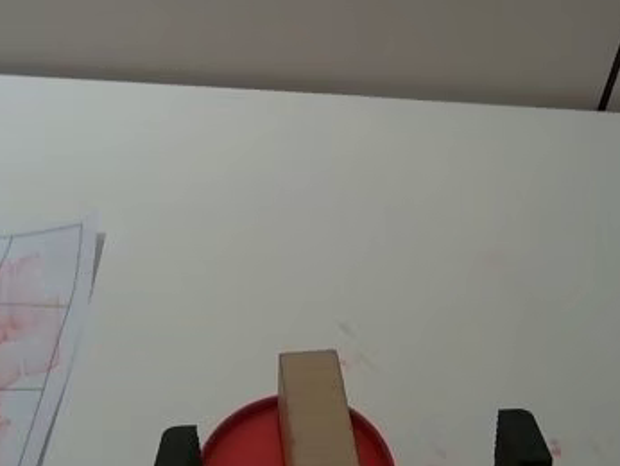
(1) Give me the depth of the spot at pixel (171,61).
Solution: 37.0cm
(2) Give me the depth of the spot at pixel (378,113).
Solution: 35.6cm
(3) Give me the depth of the spot at pixel (463,423).
Solution: 24.3cm
(4) Give me the depth of the spot at pixel (2,172).
Solution: 31.9cm
(5) Give me the depth of the spot at pixel (344,321).
Solution: 27.1cm
(6) Give me the depth of the spot at pixel (619,56).
Solution: 35.5cm
(7) Estimate how far from the lens the spot at pixel (95,443) is.
Solution: 23.2cm
(8) Based on this photo, what's the distance between the spot at pixel (463,423) and the spot at pixel (378,113)?
Solution: 17.1cm
